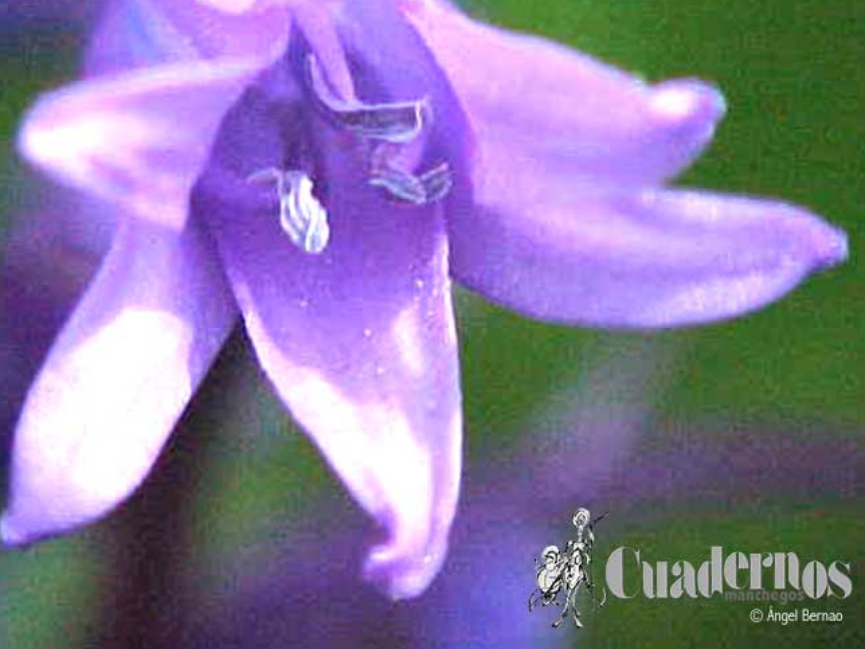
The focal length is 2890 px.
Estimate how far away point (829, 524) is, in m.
0.13
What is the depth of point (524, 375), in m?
0.12
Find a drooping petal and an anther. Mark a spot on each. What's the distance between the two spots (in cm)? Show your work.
Drooping petal: pixel (361, 362), depth ≈ 10.3 cm
Anther: pixel (298, 208), depth ≈ 10.1 cm
Offset across the image ≈ 0.6 cm
Depth offset = 10.3 − 10.1 = 0.2 cm
Total distance = √(offset across the image² + depth offset²) = √(0.6² + 0.2²) = 0.6 cm
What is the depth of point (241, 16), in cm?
10.1
